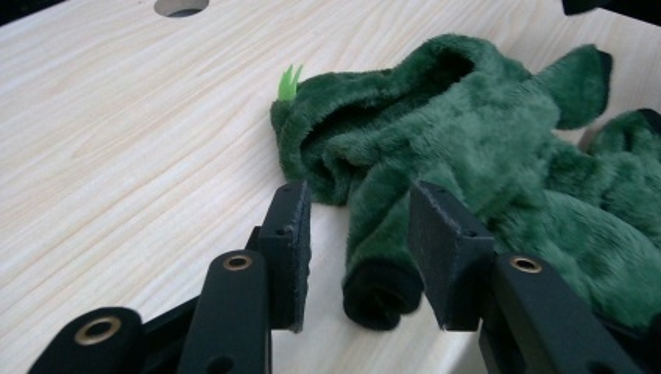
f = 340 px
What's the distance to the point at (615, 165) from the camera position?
16.1 cm
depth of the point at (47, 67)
25.7 cm
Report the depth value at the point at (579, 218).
15.3 cm
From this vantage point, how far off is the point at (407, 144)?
15.0 cm
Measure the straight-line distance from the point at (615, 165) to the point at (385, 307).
13.0 cm
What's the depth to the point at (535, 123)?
15.2 cm
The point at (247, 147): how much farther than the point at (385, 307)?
7.6 cm
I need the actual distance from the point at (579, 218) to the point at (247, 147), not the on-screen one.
18.2 cm
